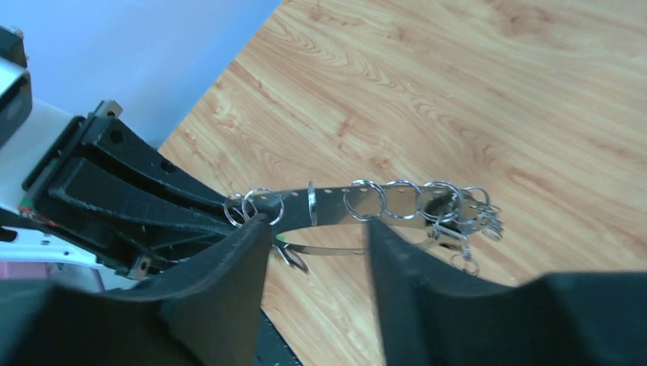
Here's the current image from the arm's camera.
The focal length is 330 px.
<question>Looking from the camera, how much further away is the surface at [382, 91] than the surface at [375, 257] (centimeters)? Return JSON.</question>
<answer>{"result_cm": 38.4}</answer>
<question>Distance between the surface at [375, 257] and the surface at [240, 255] please
I need it in centimeters. Return JSON.</question>
<answer>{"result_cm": 5.2}</answer>
<question>Figure out whether the surface at [375, 194] or the surface at [162, 66] is nearer the camera. Return JSON.</question>
<answer>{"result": "surface at [375, 194]"}</answer>
<question>what is distance of the surface at [436, 34] to the camera
I need it in centimeters. Return JSON.</question>
<answer>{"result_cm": 50.1}</answer>
<question>depth check: the surface at [240, 255] vs the surface at [609, 40], which is farther
Return JSON.</question>
<answer>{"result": "surface at [609, 40]"}</answer>
